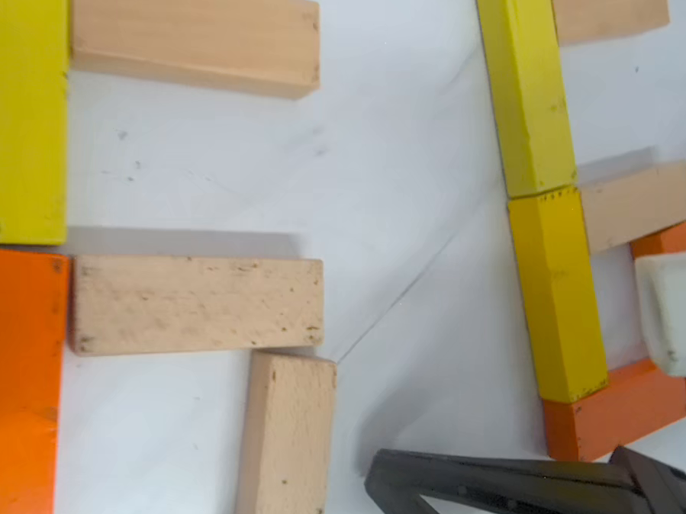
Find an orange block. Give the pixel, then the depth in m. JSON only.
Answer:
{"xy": [6, 417], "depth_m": 0.122}

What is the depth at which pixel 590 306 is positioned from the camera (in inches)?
11.10

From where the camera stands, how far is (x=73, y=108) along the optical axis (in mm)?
149

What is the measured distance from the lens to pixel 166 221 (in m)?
0.17

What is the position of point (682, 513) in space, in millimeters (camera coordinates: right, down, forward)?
(93, 70, 183)

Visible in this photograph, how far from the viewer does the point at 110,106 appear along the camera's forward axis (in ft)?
0.51

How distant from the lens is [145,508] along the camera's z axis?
0.527 feet

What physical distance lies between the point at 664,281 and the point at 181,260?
129mm

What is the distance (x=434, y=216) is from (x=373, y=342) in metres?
0.06

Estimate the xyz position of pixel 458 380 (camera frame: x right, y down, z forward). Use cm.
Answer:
(4.7, 5.1, 25.0)

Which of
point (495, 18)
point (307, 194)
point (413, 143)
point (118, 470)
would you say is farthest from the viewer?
point (495, 18)

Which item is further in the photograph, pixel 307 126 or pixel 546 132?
pixel 546 132

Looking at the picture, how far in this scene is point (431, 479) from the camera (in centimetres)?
19.7

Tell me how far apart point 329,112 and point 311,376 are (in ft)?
0.32

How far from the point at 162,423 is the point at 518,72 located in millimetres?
203

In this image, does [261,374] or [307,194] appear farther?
[307,194]

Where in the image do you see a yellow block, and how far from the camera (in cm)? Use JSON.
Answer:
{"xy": [14, 72], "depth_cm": 12.5}

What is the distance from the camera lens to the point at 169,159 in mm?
169

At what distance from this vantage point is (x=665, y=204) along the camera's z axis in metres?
0.32
